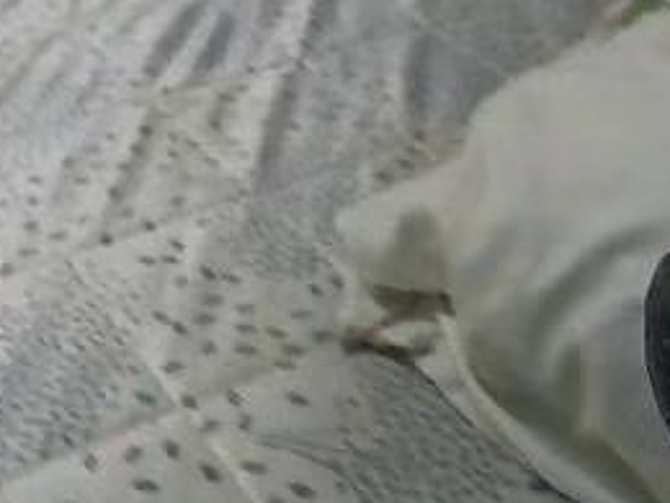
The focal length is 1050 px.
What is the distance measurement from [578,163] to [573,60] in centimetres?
6.7

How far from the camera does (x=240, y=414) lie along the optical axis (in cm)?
40.1

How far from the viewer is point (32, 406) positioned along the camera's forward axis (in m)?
0.393

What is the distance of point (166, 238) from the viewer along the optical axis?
478mm

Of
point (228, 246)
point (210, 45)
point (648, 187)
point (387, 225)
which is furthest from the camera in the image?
point (210, 45)

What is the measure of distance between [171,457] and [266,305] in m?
0.089

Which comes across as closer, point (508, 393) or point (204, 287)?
point (508, 393)

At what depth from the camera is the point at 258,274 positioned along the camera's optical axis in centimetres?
46.5

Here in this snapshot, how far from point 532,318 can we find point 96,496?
162mm

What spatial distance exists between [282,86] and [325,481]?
0.902ft

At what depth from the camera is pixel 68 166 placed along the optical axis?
51.4 cm

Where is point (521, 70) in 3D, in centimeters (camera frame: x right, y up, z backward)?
(11.1, 10.8, -63.8)

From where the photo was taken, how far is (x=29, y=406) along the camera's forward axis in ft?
1.290

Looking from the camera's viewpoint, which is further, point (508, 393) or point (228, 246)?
point (228, 246)

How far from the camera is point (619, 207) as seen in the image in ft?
1.152

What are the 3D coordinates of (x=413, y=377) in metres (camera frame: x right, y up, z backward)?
(0.030, -0.050, -0.426)

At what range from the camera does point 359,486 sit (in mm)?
382

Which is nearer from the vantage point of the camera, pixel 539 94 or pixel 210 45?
pixel 539 94

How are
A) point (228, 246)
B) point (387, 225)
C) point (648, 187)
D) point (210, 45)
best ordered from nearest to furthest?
1. point (648, 187)
2. point (387, 225)
3. point (228, 246)
4. point (210, 45)

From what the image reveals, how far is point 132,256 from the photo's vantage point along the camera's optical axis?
0.466 m

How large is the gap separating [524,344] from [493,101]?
0.103 meters

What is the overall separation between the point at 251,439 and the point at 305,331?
6.2 centimetres

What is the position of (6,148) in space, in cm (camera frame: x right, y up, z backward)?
(-16.7, 5.2, -52.2)
